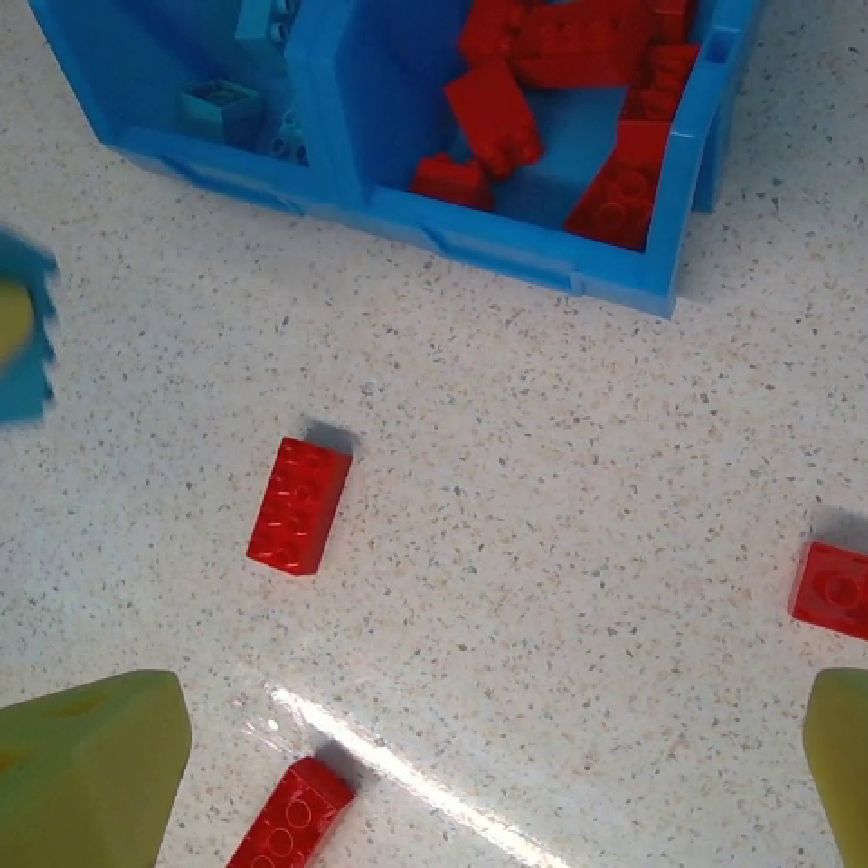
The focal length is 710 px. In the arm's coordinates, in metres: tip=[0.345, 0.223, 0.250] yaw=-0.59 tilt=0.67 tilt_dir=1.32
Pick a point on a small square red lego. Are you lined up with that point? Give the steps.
Small square red lego: at (839, 595)
Where the gripper would land, going straight down: (626, 600)
Offset right in the picture ≈ 0.085 m
Offset up in the picture ≈ 0.003 m
Picture right, in the arm's axes = (cos(yaw), sin(yaw)) = (cos(-0.59), sin(-0.59)) = (0.831, -0.556)
Picture up, in the arm's axes = (-sin(yaw), cos(yaw)) = (0.556, 0.831)
Move = offset right × picture right + offset up × picture up = 0.085 × (0.831, -0.556) + 0.003 × (0.556, 0.831) = (0.072, -0.045) m
New position = tip + move = (0.345, 0.223) + (0.072, -0.045) = (0.417, 0.178) m
Length of the move = √(0.072² + (-0.045)²) = 0.085 m
Lined up (within 0.02 m)? 0.085 ≥ 0.02, so no
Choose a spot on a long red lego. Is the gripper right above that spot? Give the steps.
Long red lego: at (297, 510)
Where the gripper would land, going straight down: (626, 600)
Offset right in the picture ≈ -0.155 m
Offset up in the picture ≈ 0.043 m
Picture right, in the arm's axes = (cos(yaw), sin(yaw)) = (cos(-0.59), sin(-0.59)) = (0.831, -0.556)
Picture up, in the arm's axes = (-sin(yaw), cos(yaw)) = (0.556, 0.831)
Move = offset right × picture right + offset up × picture up = -0.155 × (0.831, -0.556) + 0.043 × (0.556, 0.831) = (-0.105, 0.122) m
New position = tip + move = (0.345, 0.223) + (-0.105, 0.122) = (0.240, 0.345) m
Length of the move = √((-0.105)² + 0.122²) = 0.161 m
Lined up (within 0.02 m)? 0.161 ≥ 0.02, so no
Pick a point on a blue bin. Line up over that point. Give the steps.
Blue bin: at (369, 64)
Where the gripper would land, going straight down: (626, 600)
Offset right in the picture ≈ -0.086 m
Offset up in the picture ≈ 0.218 m
Picture right, in the arm's axes = (cos(yaw), sin(yaw)) = (cos(-0.59), sin(-0.59)) = (0.831, -0.556)
Picture up, in the arm's axes = (-sin(yaw), cos(yaw)) = (0.556, 0.831)
Move = offset right × picture right + offset up × picture up = -0.086 × (0.831, -0.556) + 0.218 × (0.556, 0.831) = (0.050, 0.229) m
New position = tip + move = (0.345, 0.223) + (0.050, 0.229) = (0.395, 0.452) m
Length of the move = √(0.050² + 0.229²) = 0.234 m
Lined up before the move (within 0.02 m)? 0.234 ≥ 0.02, so no
